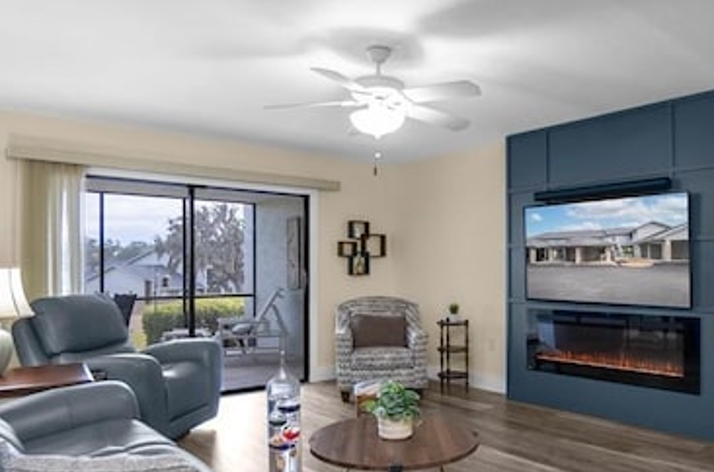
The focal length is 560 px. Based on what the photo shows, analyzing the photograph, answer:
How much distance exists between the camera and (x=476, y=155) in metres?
5.64

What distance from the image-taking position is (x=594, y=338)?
4.36 meters

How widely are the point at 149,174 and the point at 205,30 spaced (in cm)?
250

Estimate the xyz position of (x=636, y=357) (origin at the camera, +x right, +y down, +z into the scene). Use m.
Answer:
(2.19, 0.95, 4.05)

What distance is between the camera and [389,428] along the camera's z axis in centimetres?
247

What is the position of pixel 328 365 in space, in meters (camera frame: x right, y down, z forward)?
(-0.28, 1.44, 6.19)

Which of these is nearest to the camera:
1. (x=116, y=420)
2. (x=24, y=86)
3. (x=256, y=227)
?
(x=116, y=420)

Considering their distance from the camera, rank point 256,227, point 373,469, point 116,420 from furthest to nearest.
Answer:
point 256,227 → point 116,420 → point 373,469

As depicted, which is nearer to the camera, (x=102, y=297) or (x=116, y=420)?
(x=116, y=420)

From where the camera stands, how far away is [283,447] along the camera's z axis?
1.19m

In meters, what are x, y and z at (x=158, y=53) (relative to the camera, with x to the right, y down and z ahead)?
(-1.08, -1.01, 3.39)

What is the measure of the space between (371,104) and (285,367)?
412cm

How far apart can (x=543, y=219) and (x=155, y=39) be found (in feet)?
10.5

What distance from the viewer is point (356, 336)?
5.53 m

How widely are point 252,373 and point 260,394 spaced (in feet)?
2.50

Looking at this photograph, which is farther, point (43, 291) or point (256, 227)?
point (256, 227)

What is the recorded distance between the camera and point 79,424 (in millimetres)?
2587

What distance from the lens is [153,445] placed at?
2.37 metres

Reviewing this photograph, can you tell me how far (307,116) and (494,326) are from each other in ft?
8.77

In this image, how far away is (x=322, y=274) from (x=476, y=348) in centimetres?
187

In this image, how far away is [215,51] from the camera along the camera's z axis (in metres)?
3.32

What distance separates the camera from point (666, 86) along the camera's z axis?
358 centimetres

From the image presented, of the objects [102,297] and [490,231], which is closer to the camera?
[102,297]
